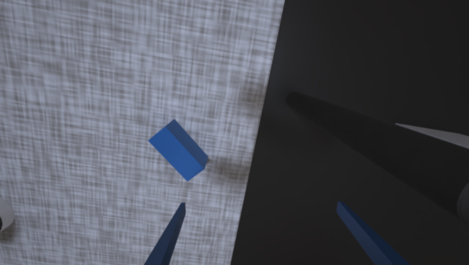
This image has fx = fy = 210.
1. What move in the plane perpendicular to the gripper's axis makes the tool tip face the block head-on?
Left: 7.3 cm / up: 0.4 cm
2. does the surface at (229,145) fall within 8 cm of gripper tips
Nope
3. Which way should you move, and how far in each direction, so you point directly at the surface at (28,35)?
Left: 23.0 cm / up: 11.9 cm
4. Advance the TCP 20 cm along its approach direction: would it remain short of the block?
Nope
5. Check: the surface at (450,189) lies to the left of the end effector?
Nope
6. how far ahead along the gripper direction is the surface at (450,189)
~11.6 cm
